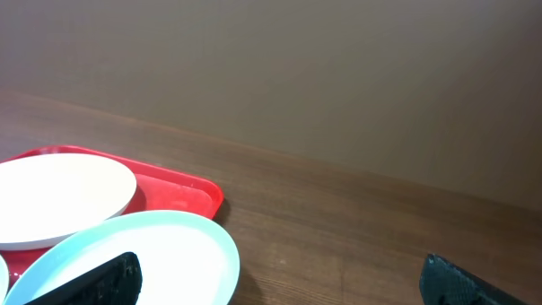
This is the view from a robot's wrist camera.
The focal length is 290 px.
1. Estimate the left/right move needed to align the gripper with the white plate @ (x=63, y=191). (in centimeters)
left: 27.8 centimeters
2. What's the camera's distance to the white plate @ (x=63, y=191) (centimeters)?
36.6 centimeters
